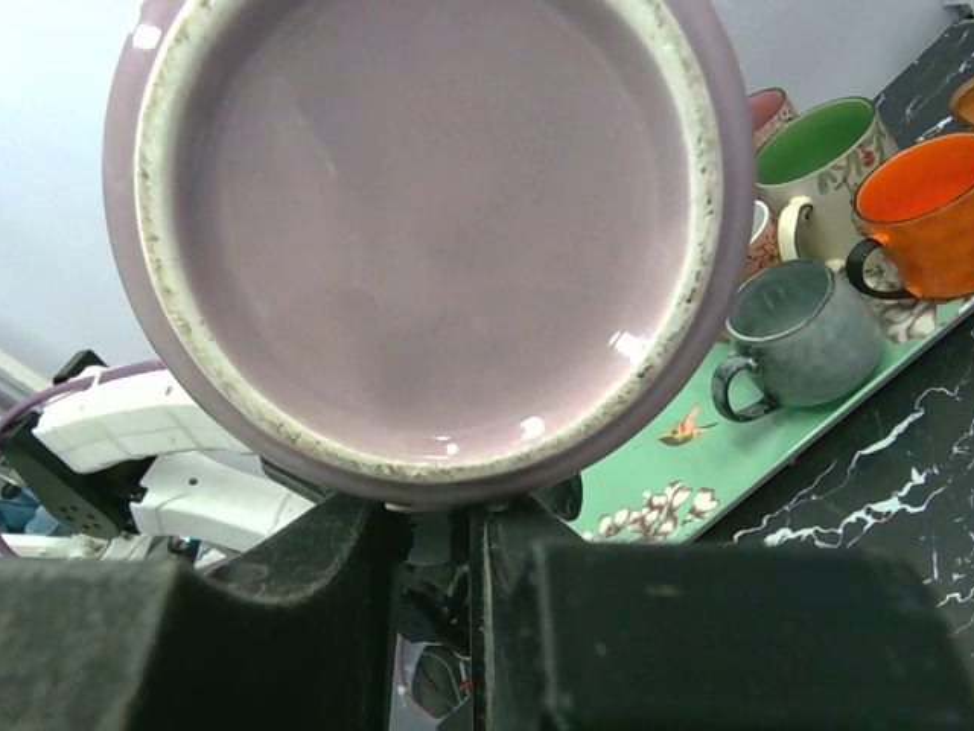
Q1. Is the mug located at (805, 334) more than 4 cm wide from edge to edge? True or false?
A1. True

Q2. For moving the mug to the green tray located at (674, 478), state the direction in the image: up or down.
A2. Down

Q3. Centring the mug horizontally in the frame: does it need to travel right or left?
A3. Left

